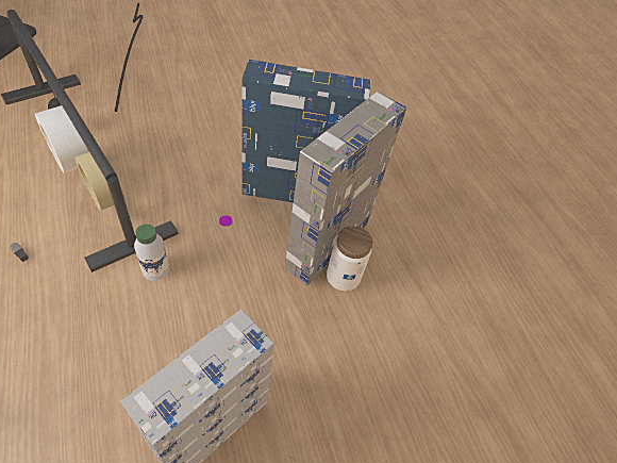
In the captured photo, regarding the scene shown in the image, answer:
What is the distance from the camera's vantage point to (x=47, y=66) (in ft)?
2.756

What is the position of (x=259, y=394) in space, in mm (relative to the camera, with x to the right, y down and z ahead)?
(-67, 221, 655)

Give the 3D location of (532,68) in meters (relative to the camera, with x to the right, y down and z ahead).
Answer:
(0.635, -0.462, 1.359)

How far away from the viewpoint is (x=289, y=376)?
0.753 m

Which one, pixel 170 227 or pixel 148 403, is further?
pixel 170 227

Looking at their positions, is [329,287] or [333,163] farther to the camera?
[329,287]

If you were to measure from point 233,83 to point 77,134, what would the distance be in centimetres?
45.5

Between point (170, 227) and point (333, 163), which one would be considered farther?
point (170, 227)

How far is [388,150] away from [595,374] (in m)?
0.516

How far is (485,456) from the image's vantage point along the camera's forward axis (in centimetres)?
71.4

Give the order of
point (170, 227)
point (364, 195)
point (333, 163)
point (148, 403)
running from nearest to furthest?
point (148, 403) < point (333, 163) < point (364, 195) < point (170, 227)

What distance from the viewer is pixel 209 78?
117.3 centimetres

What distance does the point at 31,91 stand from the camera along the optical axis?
3.472ft

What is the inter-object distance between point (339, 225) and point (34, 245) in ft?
1.754

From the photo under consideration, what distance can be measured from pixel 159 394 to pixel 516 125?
106.1cm

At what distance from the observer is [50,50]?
1.169 meters

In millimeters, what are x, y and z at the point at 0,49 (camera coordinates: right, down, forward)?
(-727, -430, 1134)

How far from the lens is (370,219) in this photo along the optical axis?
961 mm

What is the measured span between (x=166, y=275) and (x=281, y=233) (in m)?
0.223

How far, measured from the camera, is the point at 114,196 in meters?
0.738

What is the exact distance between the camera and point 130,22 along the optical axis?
127.5 centimetres

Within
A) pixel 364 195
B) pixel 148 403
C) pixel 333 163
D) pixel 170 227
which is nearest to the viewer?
pixel 148 403

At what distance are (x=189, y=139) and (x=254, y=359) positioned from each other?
2.091 feet
